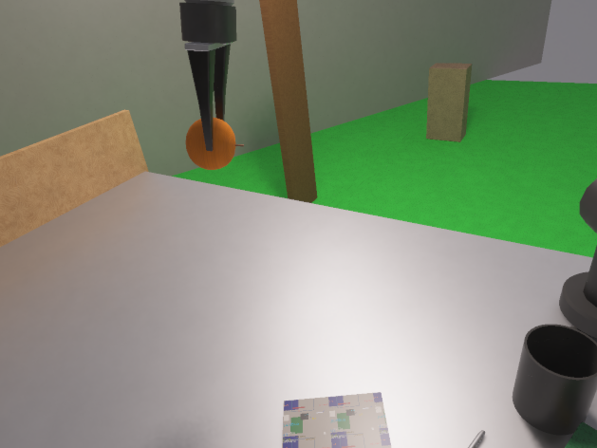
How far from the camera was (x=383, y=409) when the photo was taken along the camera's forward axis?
0.56 meters

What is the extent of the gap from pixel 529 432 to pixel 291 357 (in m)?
0.33

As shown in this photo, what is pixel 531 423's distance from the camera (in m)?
0.53

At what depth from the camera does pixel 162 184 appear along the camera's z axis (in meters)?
1.28

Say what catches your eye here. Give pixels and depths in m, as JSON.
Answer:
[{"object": "mug", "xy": [551, 391], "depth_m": 0.483}, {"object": "plug", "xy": [474, 445], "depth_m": 0.508}]

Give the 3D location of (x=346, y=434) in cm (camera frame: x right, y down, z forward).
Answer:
(6.0, 25.9, 53.4)

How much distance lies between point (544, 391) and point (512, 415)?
0.241 ft

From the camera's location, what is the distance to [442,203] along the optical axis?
2.37 m

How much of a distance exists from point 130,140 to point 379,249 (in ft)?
2.78

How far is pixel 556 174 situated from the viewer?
2.50 meters

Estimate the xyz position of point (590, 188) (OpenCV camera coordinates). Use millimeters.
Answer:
(418, -51, 606)

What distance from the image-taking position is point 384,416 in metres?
0.55

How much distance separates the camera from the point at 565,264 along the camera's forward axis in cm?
77.5

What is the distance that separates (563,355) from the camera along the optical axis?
21.45 inches
